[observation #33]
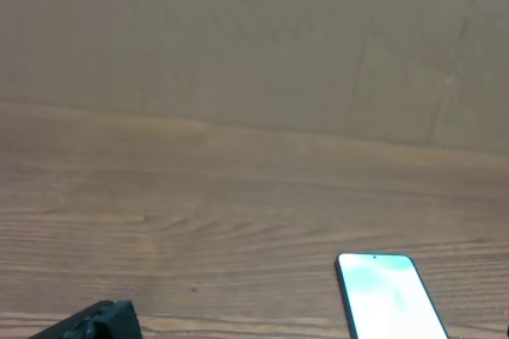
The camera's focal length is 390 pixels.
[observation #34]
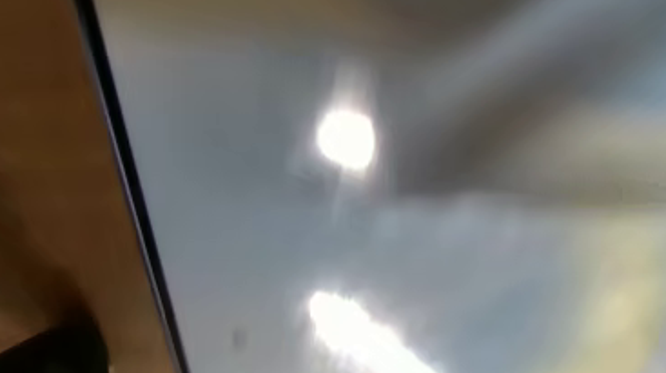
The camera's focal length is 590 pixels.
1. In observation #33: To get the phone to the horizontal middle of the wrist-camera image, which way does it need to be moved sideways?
left
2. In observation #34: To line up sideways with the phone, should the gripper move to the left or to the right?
right
